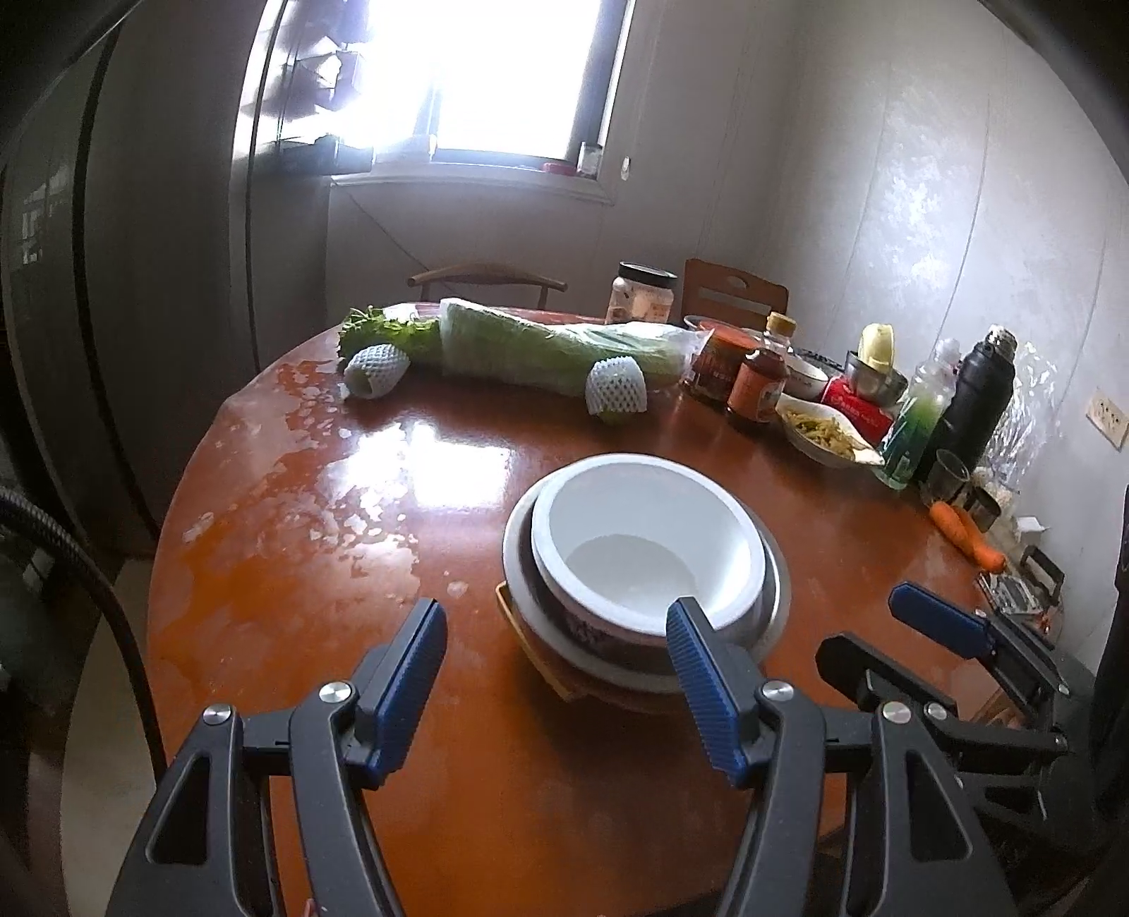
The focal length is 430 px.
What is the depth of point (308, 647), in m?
0.198
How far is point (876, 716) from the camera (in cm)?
6.2
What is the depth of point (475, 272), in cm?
119.7
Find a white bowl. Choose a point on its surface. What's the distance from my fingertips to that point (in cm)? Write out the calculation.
Where the fingertips would meet: at (559, 605), depth ~ 13.1 cm
White bowl: at (629, 533), depth ~ 23.6 cm
Forward = object depth - fingertip depth = 23.6 - 13.1 = 10.5 cm
Right of the fingertips ~ 3.8 cm
Down from the fingertips ~ -1.2 cm
Straight-line distance = sqrt(forward**2 + right**2 + down**2) = sqrt(10.5**2 + 3.8**2 + (-1.2)**2) = 11.2 cm
